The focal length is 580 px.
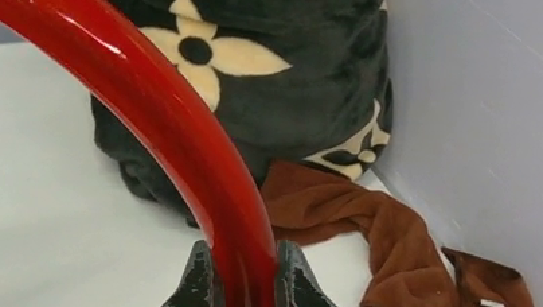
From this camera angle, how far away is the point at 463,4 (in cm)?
64.9

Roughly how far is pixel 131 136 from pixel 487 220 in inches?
16.17

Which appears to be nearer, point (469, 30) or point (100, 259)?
point (100, 259)

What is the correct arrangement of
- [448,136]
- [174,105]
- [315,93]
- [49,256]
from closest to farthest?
[174,105], [49,256], [315,93], [448,136]

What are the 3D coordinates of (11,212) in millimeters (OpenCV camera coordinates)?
(-254, 57, 559)

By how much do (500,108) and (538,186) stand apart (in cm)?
9.2

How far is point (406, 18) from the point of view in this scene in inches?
28.07

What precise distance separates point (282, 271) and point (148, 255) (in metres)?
0.47

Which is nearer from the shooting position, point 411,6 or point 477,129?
point 477,129

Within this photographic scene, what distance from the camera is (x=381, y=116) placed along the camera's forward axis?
71.1cm

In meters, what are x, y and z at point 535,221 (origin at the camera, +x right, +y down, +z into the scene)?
(0.282, 0.073, 0.621)

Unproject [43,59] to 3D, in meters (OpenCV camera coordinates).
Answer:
(-0.287, -0.117, 0.734)

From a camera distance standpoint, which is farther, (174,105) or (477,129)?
(477,129)

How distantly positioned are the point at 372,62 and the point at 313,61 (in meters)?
0.09

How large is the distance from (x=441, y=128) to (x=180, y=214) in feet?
1.07

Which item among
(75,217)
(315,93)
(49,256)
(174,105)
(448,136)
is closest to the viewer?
(174,105)

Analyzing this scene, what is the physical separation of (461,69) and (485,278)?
0.24 m

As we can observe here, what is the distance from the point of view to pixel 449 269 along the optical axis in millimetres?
670

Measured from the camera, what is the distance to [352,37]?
0.63 m

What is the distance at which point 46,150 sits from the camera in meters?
0.63

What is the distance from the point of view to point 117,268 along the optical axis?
546mm

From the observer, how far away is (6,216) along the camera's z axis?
1.815 ft

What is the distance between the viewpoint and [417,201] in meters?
0.74
